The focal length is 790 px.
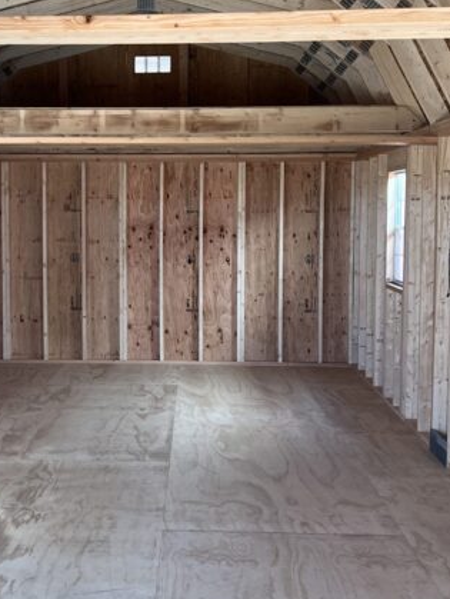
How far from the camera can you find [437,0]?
4.96 metres

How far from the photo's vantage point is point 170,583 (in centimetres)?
398

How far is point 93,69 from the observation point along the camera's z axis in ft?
31.0

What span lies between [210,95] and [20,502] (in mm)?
5959

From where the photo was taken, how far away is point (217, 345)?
979 centimetres

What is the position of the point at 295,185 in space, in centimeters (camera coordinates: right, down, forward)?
(83, -137, 955)

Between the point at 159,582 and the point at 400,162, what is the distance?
5168mm

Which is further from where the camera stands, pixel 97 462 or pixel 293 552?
pixel 97 462

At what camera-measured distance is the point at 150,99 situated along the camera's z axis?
31.2 feet

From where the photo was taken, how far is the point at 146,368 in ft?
30.9

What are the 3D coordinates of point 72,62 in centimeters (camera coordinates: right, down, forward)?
(-185, -286, 939)

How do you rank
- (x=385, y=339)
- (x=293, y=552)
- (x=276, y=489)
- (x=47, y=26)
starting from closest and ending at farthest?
(x=47, y=26)
(x=293, y=552)
(x=276, y=489)
(x=385, y=339)

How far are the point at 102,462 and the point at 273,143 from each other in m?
3.23

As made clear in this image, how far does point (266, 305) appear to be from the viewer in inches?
384

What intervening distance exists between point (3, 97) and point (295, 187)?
3674mm

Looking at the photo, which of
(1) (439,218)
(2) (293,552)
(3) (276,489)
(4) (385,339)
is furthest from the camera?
(4) (385,339)

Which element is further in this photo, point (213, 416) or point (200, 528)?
point (213, 416)

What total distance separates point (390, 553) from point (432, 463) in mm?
1771

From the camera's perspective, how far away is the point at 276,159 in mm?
9352

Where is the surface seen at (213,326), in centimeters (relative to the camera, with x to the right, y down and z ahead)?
(-15, 33, 977)

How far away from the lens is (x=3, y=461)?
19.3 feet

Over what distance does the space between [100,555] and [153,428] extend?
259 cm
